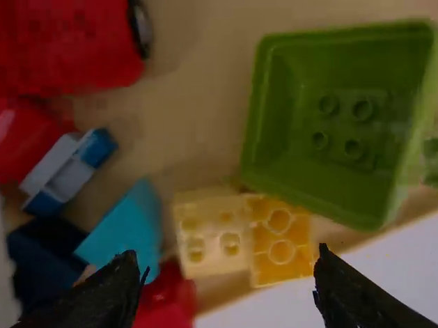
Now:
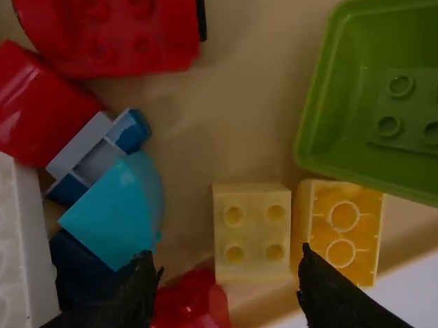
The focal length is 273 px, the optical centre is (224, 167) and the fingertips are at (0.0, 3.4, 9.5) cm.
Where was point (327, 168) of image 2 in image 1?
[265, 184]
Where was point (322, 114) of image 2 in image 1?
[262, 133]
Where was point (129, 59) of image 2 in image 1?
[79, 76]
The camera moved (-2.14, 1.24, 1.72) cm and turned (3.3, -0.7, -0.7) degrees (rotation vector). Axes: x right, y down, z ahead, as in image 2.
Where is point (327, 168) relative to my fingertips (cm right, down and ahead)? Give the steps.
Match in image 1: (265, 184)
Lens distortion: small
Corrected for the turn = (265, 184) rotated by (-3.3, 0.7, 0.7) degrees = (268, 200)
Disparity in x = 268 − 327 = -59 px
Pixels from centre = 268 − 224 = 44 px
Depth = (focal length × move right − pixels from centre × move ahead) ÷ disparity = (273 × (-2.14) − 44 × 1.72) ÷ (-59) = (-584.22 − 75.68) ÷ (-59) = -659.9 ÷ (-59) = 11.2 cm
Right of the camera = (x − centre x) × depth ÷ focal length = (327 − 224) × 11.2 ÷ 273 = 4.2 cm
Down from the camera = (y − centre y) × depth ÷ focal length = (168 − 167) × 11.2 ÷ 273 = 0.0 cm
Offset = (right, down, depth) − fingertips = (4.2, 0.0, 11.2) − (0.0, 3.4, 9.5) = (4.2, -3.4, 1.7) cm
Between the fingers? no
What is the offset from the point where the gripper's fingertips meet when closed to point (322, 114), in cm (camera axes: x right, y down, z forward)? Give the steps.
Match in image 1: (262, 133)
Lens distortion: small
Corrected for the turn = (262, 133) rotated by (-3.3, 0.7, 0.7) degrees = (266, 149)
Disparity in x = 266 − 322 = -56 px
Pixels from centre = 266 − 224 = 42 px
Depth = (focal length × move right − pixels from centre × move ahead) ÷ disparity = (273 × (-2.14) − 42 × 1.72) ÷ (-56) = (-584.22 − 72.24) ÷ (-56) = -656.46 ÷ (-56) = 11.7 cm
Right of the camera = (x − centre x) × depth ÷ focal length = (322 − 224) × 11.7 ÷ 273 = 4.2 cm
Down from the camera = (y − centre y) × depth ÷ focal length = (114 − 167) × 11.7 ÷ 273 = -2.3 cm
Offset = (right, down, depth) − fingertips = (4.2, -2.3, 11.7) − (0.0, 3.4, 9.5) = (4.2, -5.7, 2.2) cm
Between the fingers? no
